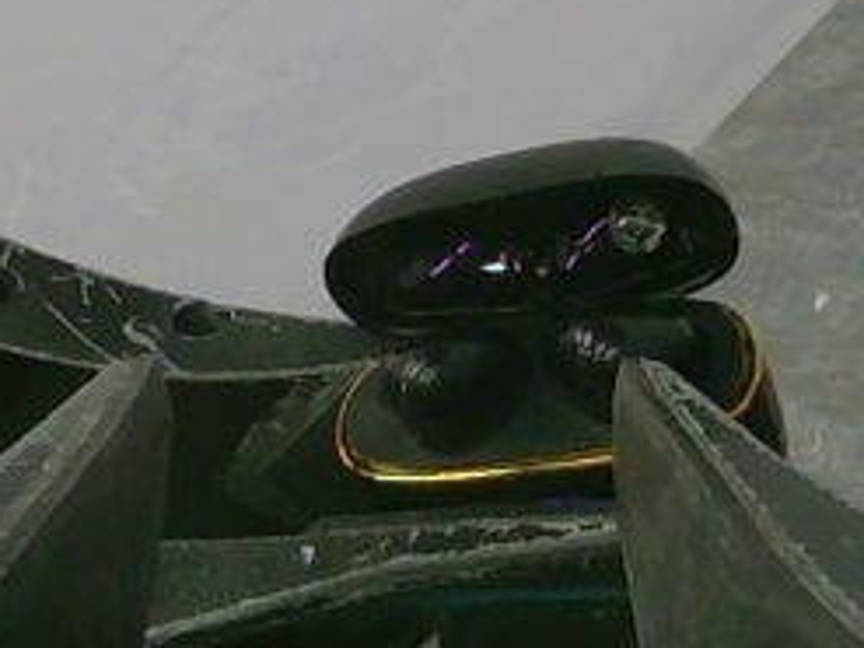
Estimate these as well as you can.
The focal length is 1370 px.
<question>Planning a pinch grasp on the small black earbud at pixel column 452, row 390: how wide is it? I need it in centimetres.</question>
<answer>1.3 centimetres</answer>
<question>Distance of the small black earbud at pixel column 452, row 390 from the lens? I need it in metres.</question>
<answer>0.165 metres</answer>
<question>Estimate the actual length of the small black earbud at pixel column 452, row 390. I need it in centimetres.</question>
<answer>1.8 centimetres</answer>
